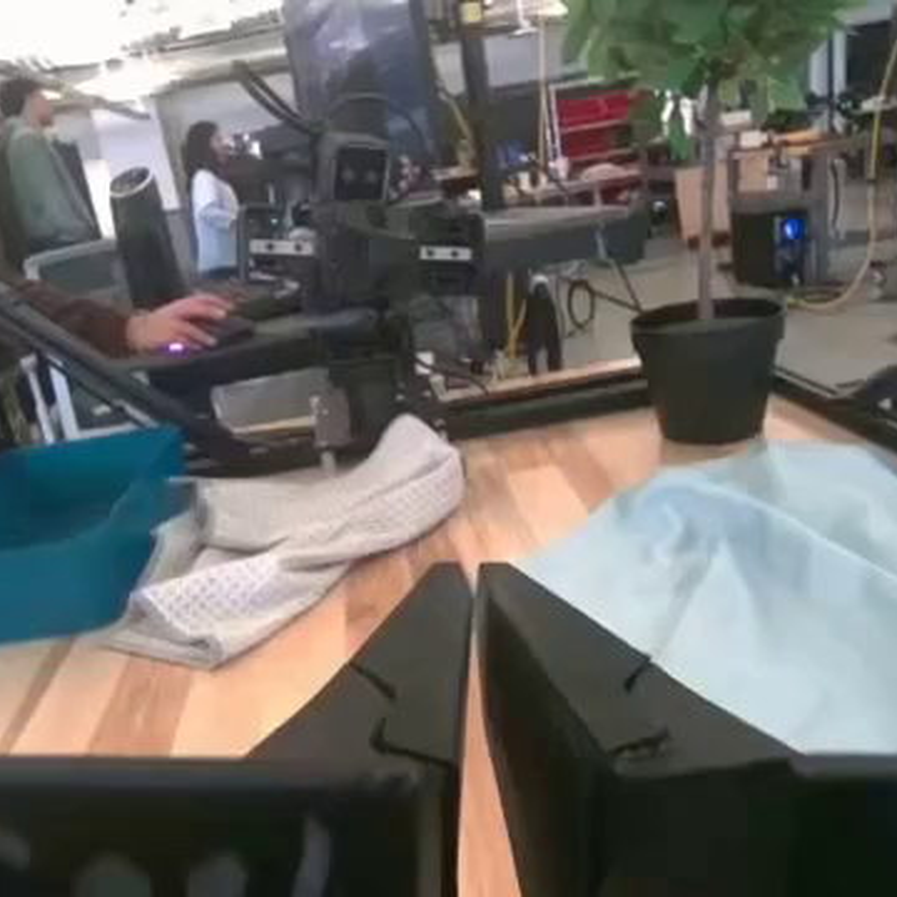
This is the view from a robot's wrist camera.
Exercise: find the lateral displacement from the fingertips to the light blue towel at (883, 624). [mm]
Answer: right: 217
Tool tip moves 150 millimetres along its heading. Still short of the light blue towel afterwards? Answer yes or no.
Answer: Yes.
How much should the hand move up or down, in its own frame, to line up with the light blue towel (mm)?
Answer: down: 148
